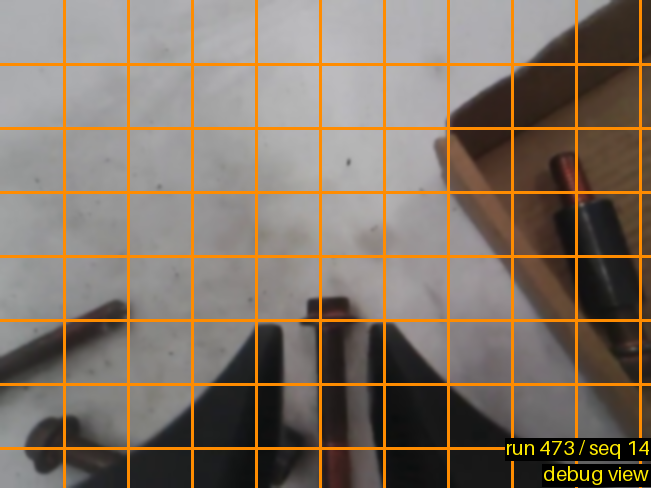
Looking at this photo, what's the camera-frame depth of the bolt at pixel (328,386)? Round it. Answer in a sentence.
From the viewpoint of this photo, the bolt at pixel (328,386) is 17 centimeters away.

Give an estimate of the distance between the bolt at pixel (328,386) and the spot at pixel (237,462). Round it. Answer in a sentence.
A string stretched from the bolt at pixel (328,386) to the spot at pixel (237,462) would measure 10 centimeters.

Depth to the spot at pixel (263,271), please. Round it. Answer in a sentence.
The camera sees the spot at pixel (263,271) at a depth of 19 centimeters.

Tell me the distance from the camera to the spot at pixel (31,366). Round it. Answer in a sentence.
In this image, the depth of the spot at pixel (31,366) is roughly 19 centimeters.

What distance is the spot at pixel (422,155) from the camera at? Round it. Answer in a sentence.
From the viewpoint of this photo, the spot at pixel (422,155) is 19 centimeters away.

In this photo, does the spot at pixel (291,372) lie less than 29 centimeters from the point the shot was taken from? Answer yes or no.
yes

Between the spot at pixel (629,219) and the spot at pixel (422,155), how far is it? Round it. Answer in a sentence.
Measured point to point, the spot at pixel (422,155) and the spot at pixel (629,219) are 7 centimeters apart.

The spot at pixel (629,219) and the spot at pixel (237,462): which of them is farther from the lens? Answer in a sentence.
Of the spot at pixel (629,219) and the spot at pixel (237,462), the one with the larger depth is the spot at pixel (629,219).

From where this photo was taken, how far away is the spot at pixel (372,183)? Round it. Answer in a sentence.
The scene depth at the spot at pixel (372,183) is 19 centimeters.

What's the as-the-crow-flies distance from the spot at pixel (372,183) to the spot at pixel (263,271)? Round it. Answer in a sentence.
The distance from the spot at pixel (372,183) to the spot at pixel (263,271) is 5 centimeters.

